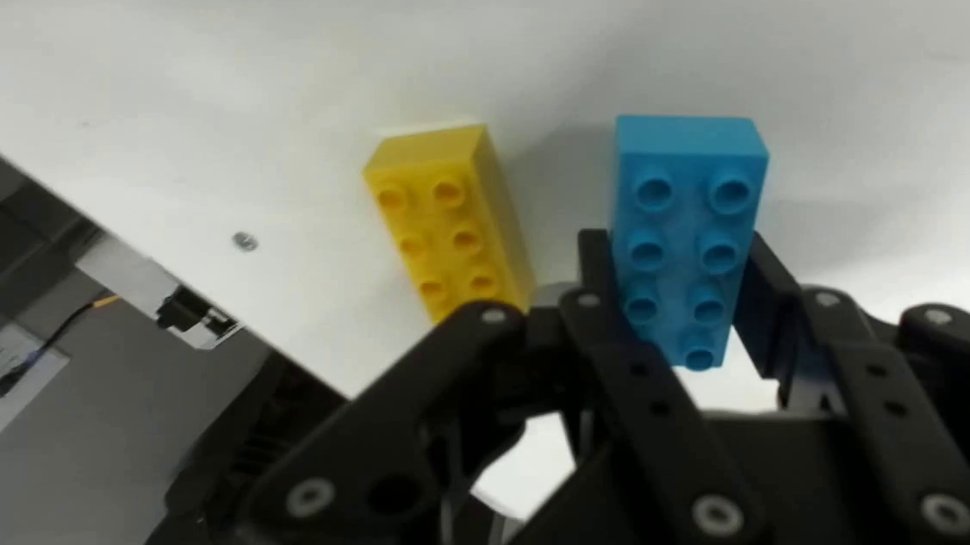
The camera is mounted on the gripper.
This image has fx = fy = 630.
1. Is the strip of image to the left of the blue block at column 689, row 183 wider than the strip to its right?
yes
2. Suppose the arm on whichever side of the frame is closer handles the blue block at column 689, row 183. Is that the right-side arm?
yes
